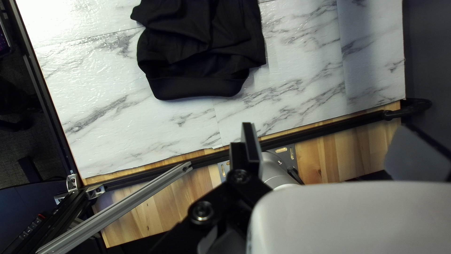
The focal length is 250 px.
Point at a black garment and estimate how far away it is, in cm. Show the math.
Position in the image: (201, 42)
Opposite edges: (137, 51), (264, 43)
Span in the image = sqrt((264 - 137)^2 + (51 - 43)^2) = 127 px
True span ≈ 25.1 cm
Distance = focal length * true span / span in the image = 250 * 25.1 / 127 = 49.4 cm
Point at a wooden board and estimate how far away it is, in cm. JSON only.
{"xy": [339, 156], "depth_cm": 61.1}
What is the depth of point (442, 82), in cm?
53.9
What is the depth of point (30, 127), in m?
1.24
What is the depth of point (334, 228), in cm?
6.4
